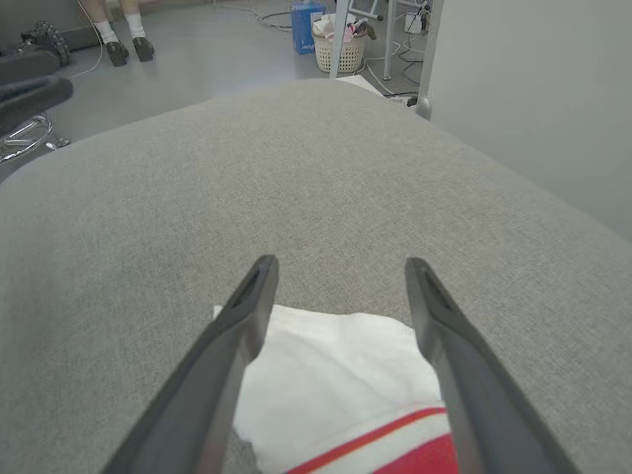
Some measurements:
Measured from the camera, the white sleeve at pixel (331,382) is 15.9 centimeters away.
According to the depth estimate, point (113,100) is 142.1 centimeters from the camera.
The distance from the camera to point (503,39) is 46.8 centimeters.
